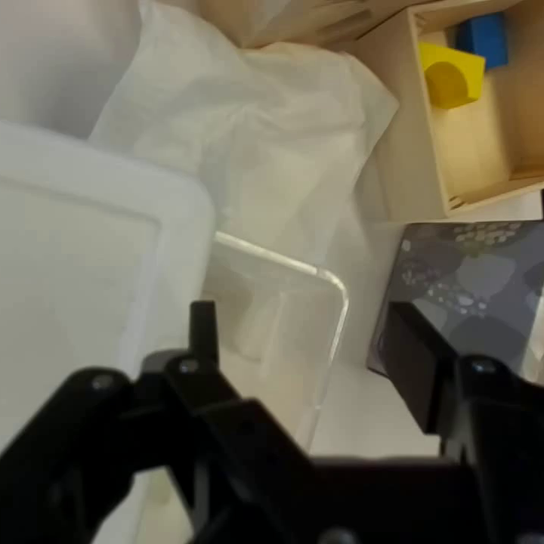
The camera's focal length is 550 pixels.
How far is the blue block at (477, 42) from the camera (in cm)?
38.8
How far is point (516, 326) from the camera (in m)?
0.30
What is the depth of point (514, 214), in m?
0.44
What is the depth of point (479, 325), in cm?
32.4
